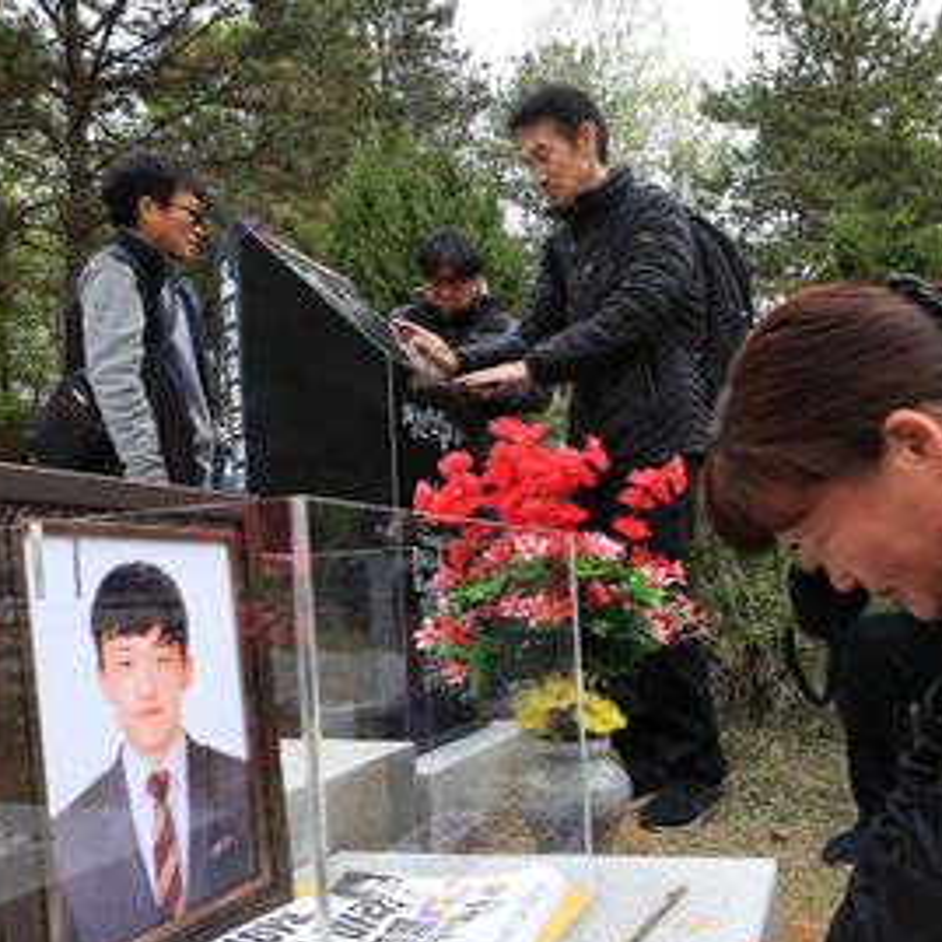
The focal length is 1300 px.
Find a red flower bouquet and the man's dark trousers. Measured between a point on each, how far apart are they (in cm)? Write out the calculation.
Red flower bouquet: pixel (548, 579), depth ≈ 164.5 cm
Man's dark trousers: pixel (670, 670), depth ≈ 263.1 cm
Gap in the image plane ≈ 30.2 cm
Depth gap = 263.1 − 164.5 = 98.6 cm
Total distance = √(gap in the image plane² + depth gap²) = √(30.2² + 98.6²) = 103.1 cm
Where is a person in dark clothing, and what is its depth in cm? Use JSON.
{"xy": [618, 400], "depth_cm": 258.6}
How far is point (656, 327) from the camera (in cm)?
251.6
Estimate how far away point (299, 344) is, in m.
2.93
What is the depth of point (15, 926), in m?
1.16
